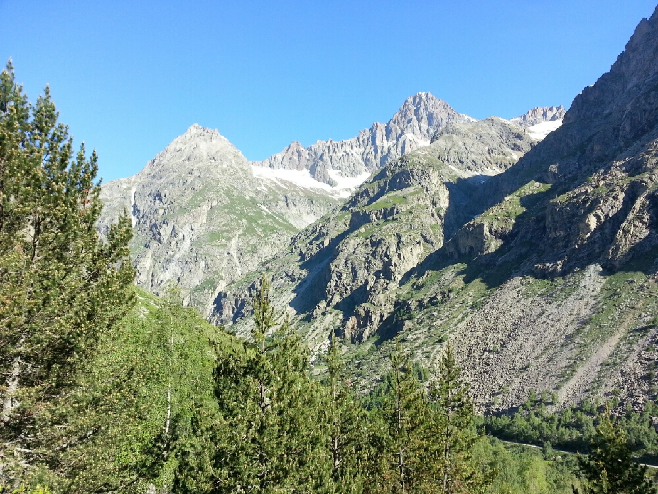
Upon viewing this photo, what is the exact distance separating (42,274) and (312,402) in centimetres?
1420

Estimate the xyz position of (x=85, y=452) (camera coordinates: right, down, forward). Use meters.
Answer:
(-9.31, 7.84, 14.09)

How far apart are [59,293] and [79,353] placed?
2441 millimetres

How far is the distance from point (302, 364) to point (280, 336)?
2.07 meters

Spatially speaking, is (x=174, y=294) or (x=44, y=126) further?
(x=174, y=294)

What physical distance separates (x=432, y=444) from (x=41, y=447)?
2328cm

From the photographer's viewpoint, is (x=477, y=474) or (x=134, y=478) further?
(x=477, y=474)

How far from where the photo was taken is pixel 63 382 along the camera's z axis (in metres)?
13.9

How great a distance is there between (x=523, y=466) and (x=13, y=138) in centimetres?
8448

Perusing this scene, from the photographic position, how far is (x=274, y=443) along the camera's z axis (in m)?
17.2

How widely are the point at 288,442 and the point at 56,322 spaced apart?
1120 cm

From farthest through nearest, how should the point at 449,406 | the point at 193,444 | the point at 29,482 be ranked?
the point at 449,406
the point at 193,444
the point at 29,482

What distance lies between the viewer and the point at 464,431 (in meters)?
28.6

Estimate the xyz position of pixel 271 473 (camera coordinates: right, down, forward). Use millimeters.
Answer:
(-2709, 10556, 17203)

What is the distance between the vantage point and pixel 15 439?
42.3 ft

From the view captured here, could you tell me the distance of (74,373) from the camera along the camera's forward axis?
1420cm

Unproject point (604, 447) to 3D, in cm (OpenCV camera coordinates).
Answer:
(1944, 1411, 2598)

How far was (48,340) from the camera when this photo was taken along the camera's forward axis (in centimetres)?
1291

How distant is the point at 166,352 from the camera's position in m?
28.0

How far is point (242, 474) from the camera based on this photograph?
16516 millimetres

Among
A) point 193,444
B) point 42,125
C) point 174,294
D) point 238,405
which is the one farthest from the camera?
point 174,294

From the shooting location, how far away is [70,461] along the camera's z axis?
45.9 feet

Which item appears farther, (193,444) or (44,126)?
(193,444)
